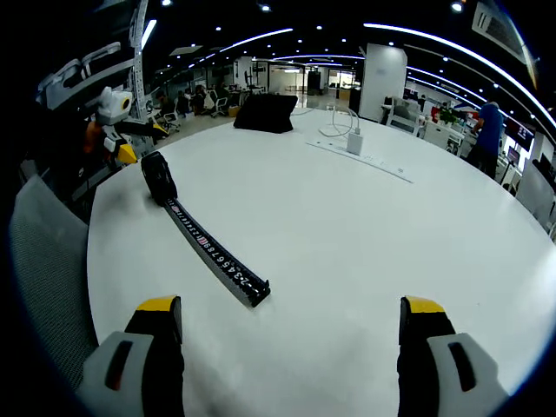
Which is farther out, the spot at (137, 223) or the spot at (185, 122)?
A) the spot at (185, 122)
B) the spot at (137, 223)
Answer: A
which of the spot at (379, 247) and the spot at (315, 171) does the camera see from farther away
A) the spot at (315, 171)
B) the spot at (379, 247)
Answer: A
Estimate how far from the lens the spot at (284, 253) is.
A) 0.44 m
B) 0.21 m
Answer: B
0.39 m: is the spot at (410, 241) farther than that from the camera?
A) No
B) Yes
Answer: A
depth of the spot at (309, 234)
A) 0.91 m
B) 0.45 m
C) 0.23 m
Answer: C
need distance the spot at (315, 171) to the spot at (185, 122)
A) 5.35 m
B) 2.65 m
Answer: A
